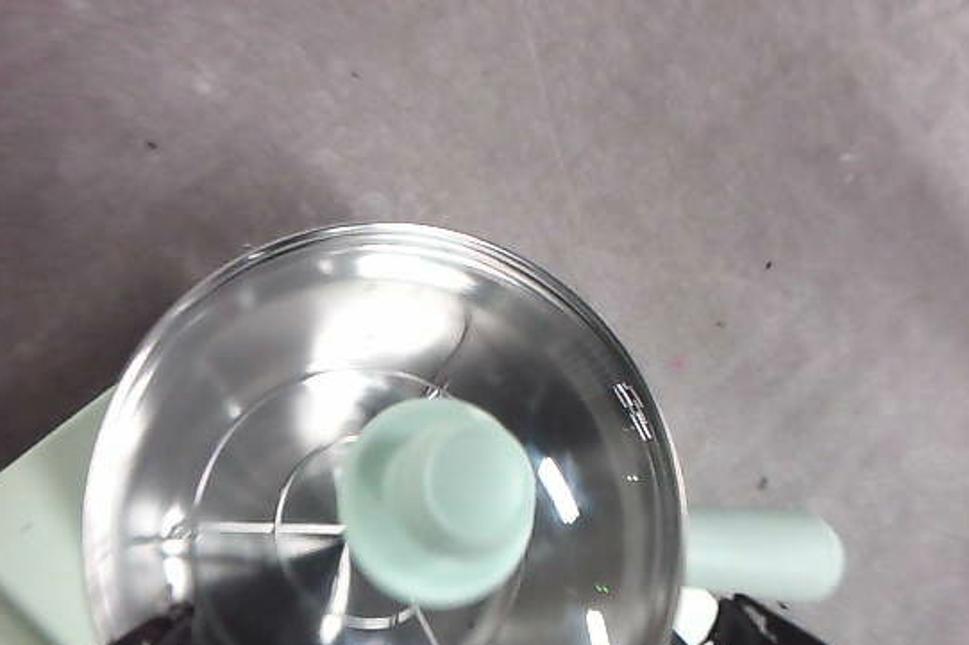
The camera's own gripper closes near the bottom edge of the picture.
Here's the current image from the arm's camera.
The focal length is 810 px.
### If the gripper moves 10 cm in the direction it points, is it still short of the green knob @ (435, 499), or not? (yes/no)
No

